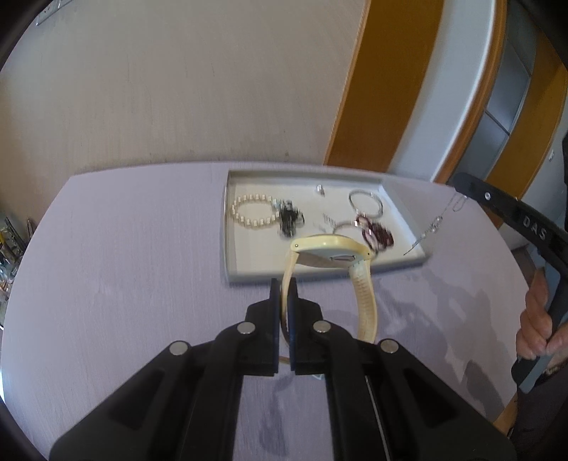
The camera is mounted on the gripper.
From where the picture was taken, the point at (289, 258) is about 111 millimetres away.
The 3D distance between the point at (190, 363) and the point at (311, 241) comes to 79 millimetres.
The point at (426, 349) appears at a camera distance of 202 millimetres.
The distance between the camera and the point at (311, 241) comes out to 110 millimetres.
In this image, the depth of the point at (119, 125) is roughly 297 millimetres.
The point at (190, 363) lies at roughly 60 millimetres from the camera.
The point at (341, 79) sits 313 millimetres from the camera.
The real-world distance between the point at (426, 349) and the point at (289, 258) is approximately 244 millimetres.
